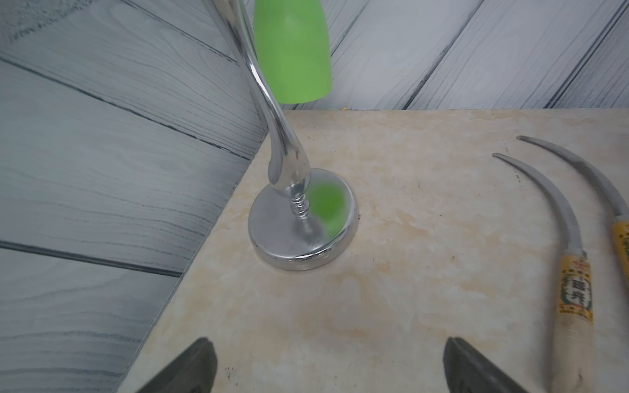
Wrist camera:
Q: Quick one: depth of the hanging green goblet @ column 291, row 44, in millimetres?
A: About 224 mm
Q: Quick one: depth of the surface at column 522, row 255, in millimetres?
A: About 235 mm
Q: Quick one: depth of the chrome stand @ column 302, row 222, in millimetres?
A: About 286 mm
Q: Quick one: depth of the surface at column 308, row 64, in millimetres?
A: About 238 mm
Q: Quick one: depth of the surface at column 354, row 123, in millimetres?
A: About 433 mm
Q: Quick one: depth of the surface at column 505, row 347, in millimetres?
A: About 189 mm
